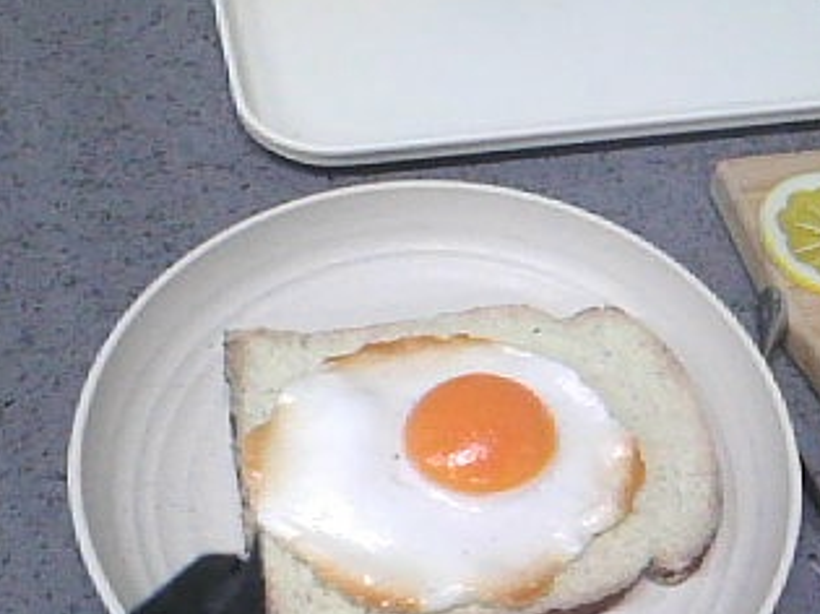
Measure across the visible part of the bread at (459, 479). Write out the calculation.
Physical span: about 13.3 cm
Opposite edges: (242, 511), (711, 444)
Span in pixels = sqrt((711 - 242)^2 + (511 - 444)^2) = 474 px
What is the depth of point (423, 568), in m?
0.33
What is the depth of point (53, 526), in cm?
34.7
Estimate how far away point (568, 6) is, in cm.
53.1
